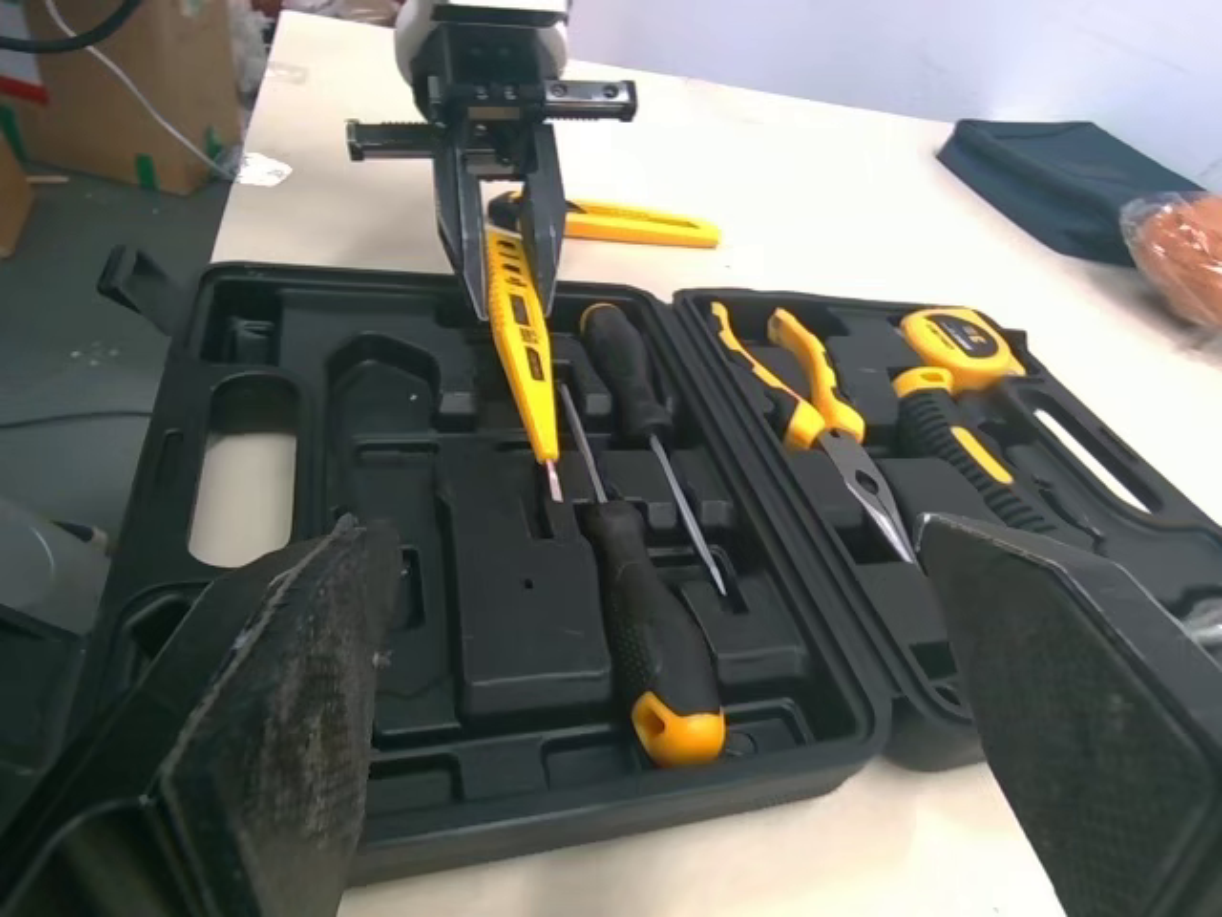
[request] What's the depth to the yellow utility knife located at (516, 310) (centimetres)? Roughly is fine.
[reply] The yellow utility knife located at (516, 310) sits about 27 cm away.
